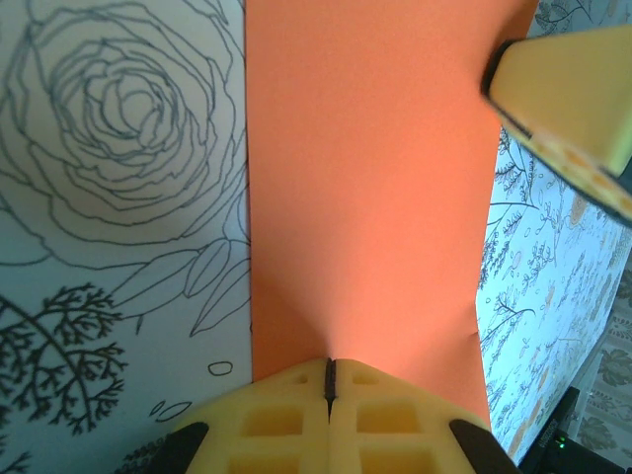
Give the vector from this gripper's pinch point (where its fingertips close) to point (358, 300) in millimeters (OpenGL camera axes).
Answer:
(8, 19, -2)

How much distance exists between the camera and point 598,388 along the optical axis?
62.3cm

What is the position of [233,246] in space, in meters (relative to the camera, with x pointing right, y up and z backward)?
(-0.015, -0.001, -0.066)

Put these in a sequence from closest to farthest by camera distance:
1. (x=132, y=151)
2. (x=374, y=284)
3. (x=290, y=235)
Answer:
(x=132, y=151), (x=290, y=235), (x=374, y=284)

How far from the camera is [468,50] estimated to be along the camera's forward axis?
100 mm

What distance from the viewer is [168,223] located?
57 mm

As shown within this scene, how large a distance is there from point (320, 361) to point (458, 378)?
0.302 feet

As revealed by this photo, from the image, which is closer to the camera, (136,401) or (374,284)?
(136,401)

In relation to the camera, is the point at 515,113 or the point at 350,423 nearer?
the point at 350,423

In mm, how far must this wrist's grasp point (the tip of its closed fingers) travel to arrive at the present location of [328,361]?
8

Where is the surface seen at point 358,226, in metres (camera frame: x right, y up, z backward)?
(0.009, 0.003, -0.088)

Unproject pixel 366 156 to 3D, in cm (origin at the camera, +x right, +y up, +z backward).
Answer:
(1.0, 1.8, -8.3)

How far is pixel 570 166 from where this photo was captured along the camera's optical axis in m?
0.111

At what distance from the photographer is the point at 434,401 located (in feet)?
0.226

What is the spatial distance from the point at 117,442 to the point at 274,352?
31 mm

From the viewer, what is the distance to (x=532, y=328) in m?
0.236

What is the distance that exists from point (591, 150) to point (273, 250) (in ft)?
0.265

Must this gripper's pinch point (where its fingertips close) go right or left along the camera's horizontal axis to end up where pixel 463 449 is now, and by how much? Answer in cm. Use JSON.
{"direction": "right", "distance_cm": 1.9}

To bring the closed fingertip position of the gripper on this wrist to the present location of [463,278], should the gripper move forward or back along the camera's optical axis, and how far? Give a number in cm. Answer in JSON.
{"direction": "forward", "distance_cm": 4.4}

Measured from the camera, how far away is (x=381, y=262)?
0.098 m

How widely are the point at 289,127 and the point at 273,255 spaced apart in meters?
0.023

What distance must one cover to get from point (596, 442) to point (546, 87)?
0.772 metres

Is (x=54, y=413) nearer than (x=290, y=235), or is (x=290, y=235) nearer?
(x=54, y=413)

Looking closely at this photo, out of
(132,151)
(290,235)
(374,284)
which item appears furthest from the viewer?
(374,284)

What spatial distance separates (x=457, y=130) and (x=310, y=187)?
5.5cm

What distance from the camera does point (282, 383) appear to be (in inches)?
3.03

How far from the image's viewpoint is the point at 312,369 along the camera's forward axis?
0.083 metres
